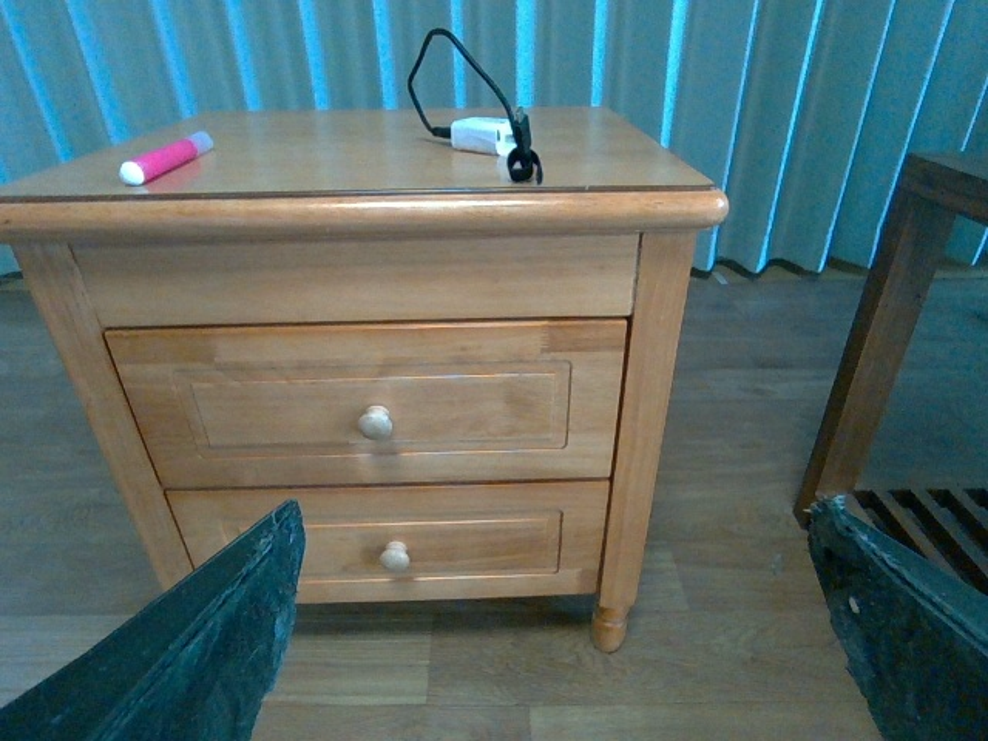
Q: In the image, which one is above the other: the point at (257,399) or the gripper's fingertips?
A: the point at (257,399)
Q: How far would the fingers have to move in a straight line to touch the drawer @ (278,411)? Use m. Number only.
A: 0.402
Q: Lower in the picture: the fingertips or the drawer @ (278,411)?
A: the fingertips
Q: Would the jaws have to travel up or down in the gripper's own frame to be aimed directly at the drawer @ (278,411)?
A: down
